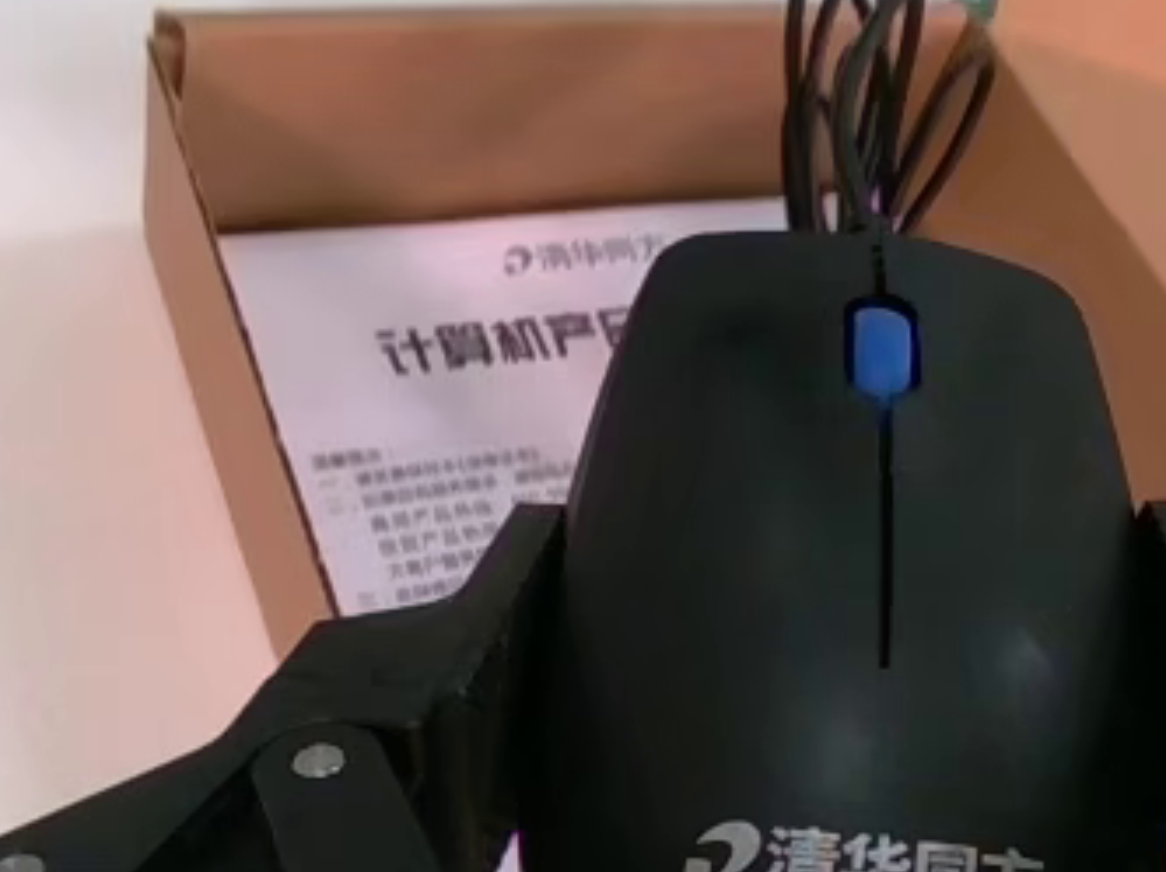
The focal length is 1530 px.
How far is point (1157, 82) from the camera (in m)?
0.36
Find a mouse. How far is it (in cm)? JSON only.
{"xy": [859, 709], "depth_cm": 12.5}
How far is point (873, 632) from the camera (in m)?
0.13
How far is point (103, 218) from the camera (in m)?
0.29
